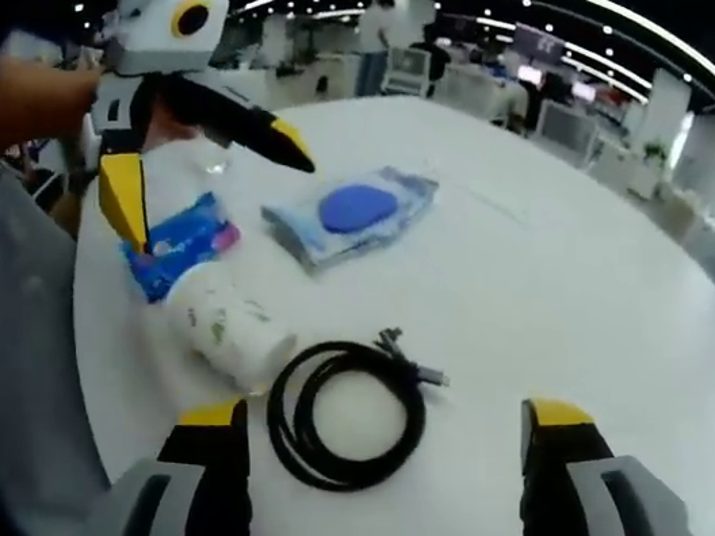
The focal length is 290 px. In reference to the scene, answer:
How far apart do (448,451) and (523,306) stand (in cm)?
17.1

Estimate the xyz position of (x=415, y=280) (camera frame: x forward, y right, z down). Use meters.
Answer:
(0.276, 0.056, 0.012)

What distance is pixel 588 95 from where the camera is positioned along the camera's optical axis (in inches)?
124.51

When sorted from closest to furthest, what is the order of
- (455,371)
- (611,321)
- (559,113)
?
(455,371) → (611,321) → (559,113)

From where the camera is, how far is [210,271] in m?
0.18

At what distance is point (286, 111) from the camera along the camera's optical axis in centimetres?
72.3

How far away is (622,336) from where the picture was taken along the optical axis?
9.02 inches

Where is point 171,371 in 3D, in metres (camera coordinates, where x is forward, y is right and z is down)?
(0.187, -0.154, 0.081)

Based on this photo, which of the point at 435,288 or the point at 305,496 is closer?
the point at 305,496

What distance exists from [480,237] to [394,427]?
25.6 centimetres

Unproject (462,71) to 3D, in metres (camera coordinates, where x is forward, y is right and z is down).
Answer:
(1.950, 0.863, -1.734)

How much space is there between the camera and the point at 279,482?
0.461 feet

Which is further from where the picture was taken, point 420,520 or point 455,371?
point 455,371

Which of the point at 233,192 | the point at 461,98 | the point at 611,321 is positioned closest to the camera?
the point at 611,321

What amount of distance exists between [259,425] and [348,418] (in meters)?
0.06

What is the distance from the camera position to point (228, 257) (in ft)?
0.93

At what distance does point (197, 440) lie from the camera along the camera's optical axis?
7.2 centimetres

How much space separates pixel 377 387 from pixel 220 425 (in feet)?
0.44

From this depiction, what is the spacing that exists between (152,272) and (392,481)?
0.28m

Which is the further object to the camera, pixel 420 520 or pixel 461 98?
pixel 461 98

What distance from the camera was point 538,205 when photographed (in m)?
0.43

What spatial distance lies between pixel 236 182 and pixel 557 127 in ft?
6.78

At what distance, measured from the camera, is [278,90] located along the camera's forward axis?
13.828ft
